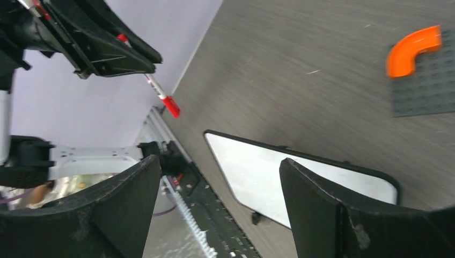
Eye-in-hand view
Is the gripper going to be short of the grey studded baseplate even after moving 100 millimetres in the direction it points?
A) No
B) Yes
B)
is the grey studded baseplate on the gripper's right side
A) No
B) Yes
B)
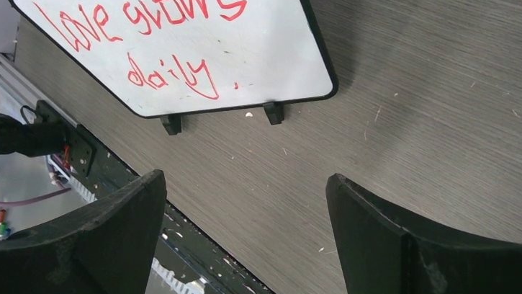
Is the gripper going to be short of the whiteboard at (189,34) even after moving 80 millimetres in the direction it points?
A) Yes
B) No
A)
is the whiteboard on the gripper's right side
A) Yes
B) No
B)
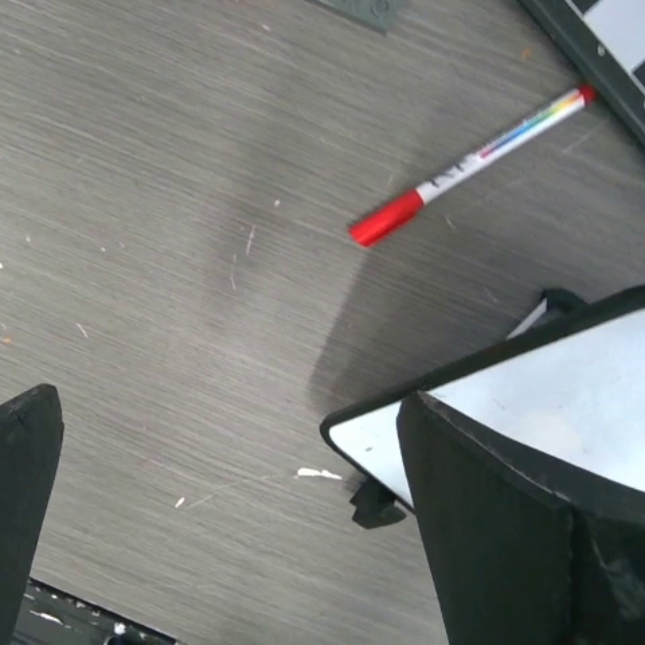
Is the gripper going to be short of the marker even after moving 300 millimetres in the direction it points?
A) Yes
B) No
B)
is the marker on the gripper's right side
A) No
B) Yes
B)
